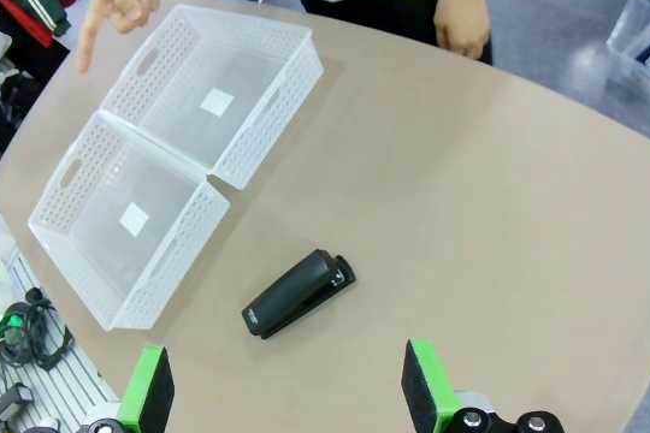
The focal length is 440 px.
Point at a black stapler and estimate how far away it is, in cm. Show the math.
Location: (319, 276)
Endpoints: (247, 324), (344, 259)
Size in pixels = √((344 - 247)² + (324 - 259)²) = 117 px
Physical size ≈ 11.9 cm
Depth = focal length · physical size / size in pixels = 440 · 11.9 / 117 = 44.8 cm
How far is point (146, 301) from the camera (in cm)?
49.7
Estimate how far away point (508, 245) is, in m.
0.38
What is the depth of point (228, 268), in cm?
51.4
